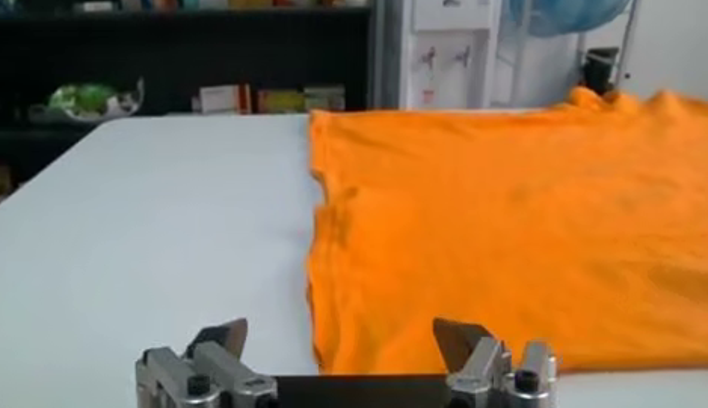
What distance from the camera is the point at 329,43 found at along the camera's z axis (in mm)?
1810

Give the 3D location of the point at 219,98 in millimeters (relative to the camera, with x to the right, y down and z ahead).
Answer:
(-489, -380, 1775)

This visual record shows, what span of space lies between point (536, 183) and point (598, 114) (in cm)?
24.4

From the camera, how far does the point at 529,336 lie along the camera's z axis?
0.265 m

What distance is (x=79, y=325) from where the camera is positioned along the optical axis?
0.269 m

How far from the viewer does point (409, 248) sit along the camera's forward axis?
0.344 m

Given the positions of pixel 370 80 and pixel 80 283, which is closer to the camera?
pixel 80 283

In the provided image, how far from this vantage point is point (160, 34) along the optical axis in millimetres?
1748

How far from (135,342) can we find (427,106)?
1.469 meters

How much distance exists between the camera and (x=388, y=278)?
1.021ft

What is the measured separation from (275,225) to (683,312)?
10.33 inches

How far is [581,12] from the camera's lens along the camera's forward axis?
1492 millimetres

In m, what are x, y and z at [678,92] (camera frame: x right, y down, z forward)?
(1.305, -0.446, 2.073)

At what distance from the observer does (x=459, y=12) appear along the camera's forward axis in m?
1.470

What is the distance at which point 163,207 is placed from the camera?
40.3 cm

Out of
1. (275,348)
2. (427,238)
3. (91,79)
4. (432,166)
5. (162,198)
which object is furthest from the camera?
(91,79)

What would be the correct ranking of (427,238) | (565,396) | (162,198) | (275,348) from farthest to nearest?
(162,198) → (427,238) → (275,348) → (565,396)

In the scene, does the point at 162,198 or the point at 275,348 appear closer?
the point at 275,348

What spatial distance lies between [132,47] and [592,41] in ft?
5.619

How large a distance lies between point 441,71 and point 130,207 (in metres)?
1.324

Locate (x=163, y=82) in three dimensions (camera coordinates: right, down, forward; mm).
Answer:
(-716, -456, 1824)

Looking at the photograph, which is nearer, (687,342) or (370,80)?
(687,342)

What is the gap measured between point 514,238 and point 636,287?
8.1 cm
